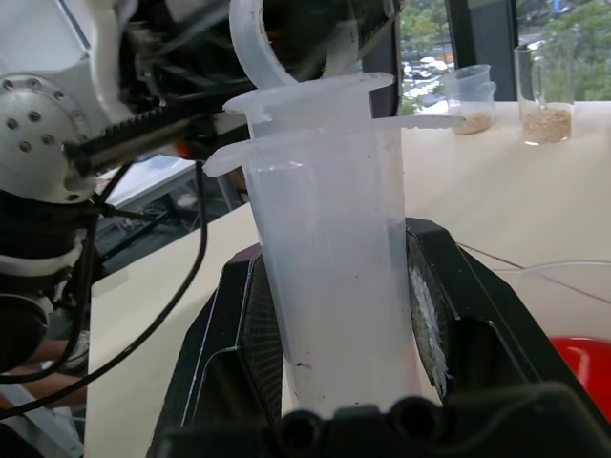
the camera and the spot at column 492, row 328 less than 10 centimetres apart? Yes
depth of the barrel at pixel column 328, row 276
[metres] 0.080
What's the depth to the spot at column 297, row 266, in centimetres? 8.0
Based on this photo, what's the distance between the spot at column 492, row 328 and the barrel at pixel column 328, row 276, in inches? 1.3
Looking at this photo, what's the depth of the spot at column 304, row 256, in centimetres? 7.9
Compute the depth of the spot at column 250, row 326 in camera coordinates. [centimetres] 6.6
